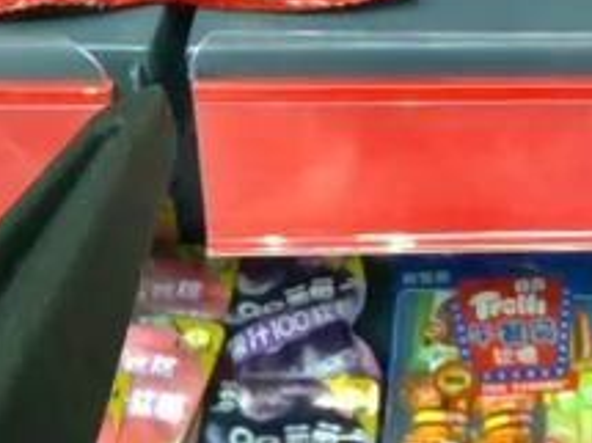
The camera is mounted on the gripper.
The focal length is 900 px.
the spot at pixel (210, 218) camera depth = 27 cm.
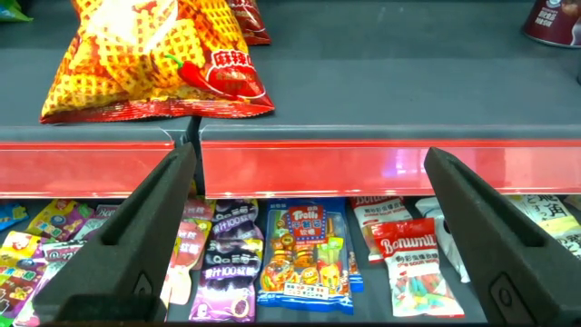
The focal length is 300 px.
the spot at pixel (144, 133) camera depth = 24 cm.
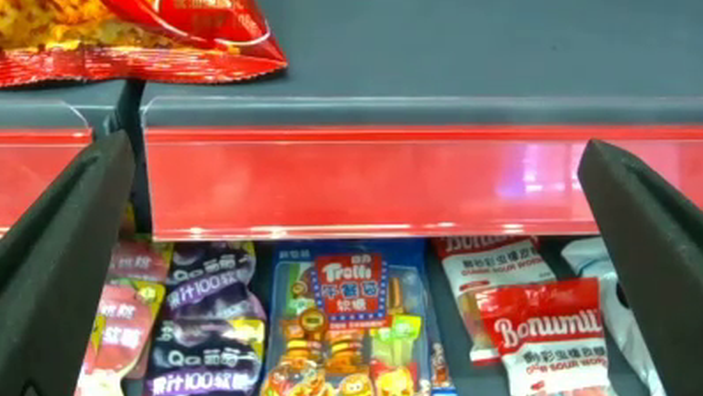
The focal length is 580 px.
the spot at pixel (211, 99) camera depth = 23 cm.
